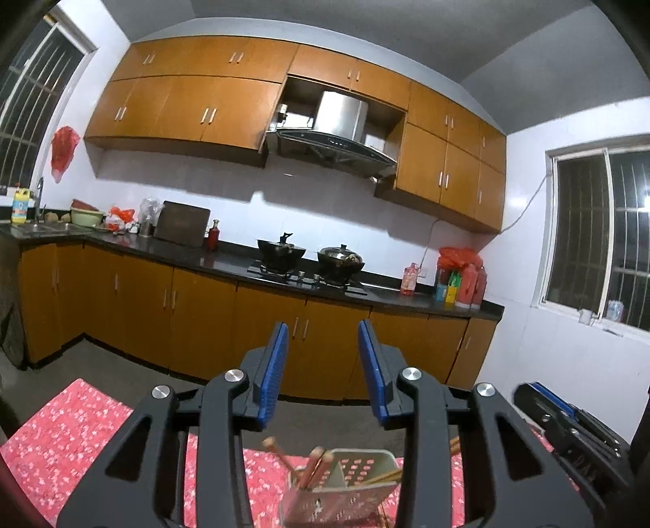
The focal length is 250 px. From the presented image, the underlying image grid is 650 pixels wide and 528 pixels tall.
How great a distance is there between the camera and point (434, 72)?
157.6 cm

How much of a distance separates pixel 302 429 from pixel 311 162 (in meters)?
1.79

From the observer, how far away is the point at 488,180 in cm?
170.9

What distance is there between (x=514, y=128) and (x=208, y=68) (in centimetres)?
267.1

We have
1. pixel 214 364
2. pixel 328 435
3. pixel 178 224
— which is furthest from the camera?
pixel 178 224

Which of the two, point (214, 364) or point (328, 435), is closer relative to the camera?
point (328, 435)

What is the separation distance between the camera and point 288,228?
183.8 cm

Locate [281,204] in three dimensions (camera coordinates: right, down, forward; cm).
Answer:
(-31.6, -43.7, 181.6)

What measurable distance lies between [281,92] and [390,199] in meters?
1.15

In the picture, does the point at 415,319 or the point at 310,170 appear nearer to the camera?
the point at 415,319

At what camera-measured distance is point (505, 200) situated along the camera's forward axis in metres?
1.75

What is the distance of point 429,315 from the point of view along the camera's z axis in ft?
4.89

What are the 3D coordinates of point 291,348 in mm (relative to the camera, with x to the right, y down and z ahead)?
(-187, 478, 1354)

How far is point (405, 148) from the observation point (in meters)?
1.56

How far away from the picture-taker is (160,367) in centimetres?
124.5

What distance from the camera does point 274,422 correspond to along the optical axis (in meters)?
1.17

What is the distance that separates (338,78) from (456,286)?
6.119ft
